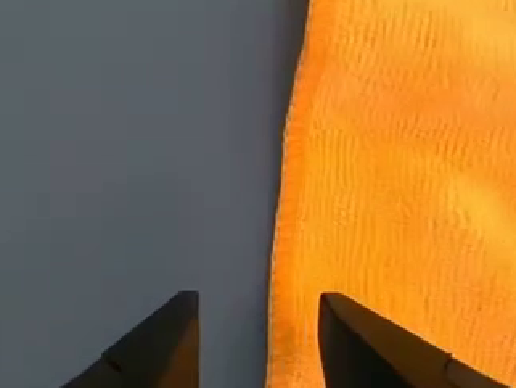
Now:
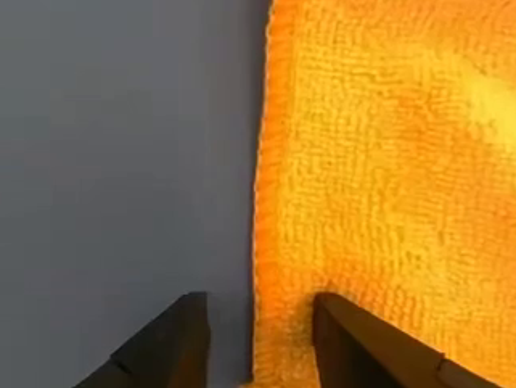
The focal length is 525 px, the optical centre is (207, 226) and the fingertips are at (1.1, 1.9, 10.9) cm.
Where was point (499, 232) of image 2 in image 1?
[474, 303]
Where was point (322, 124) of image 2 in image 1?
[327, 208]
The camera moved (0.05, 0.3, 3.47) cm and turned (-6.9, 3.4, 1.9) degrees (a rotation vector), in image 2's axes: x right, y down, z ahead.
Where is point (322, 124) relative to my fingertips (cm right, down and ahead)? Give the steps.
Match in image 1: (327, 208)
Lens distortion: small
With the camera's turn undone = (327, 208) rotated by (6.9, -3.4, -1.9) degrees = (294, 141)
Shift in x = 294 − 322 = -28 px
Pixels from centre = 294 − 207 = 87 px
Depth = (focal length × move right − pixels from centre × move ahead) / shift = (525 × 0.05 − 87 × 3.47) / (-28) = (26.25 − 301.89) / (-28) = -275.64 / (-28) = 9.8 cm
Right of the camera = (x − centre x) × depth / focal length = (322 − 207) × 9.8 / 525 = 2.1 cm
Down from the camera = (y − centre y) × depth / focal length = (124 − 226) × 9.8 / 525 = -1.9 cm
Offset = (right, down, depth) − fingertips = (2.1, -1.9, 9.8) − (1.1, 1.9, 10.9) = (1.0, -3.8, -1.1) cm
If I closed now, would that point be between the fingertips? no
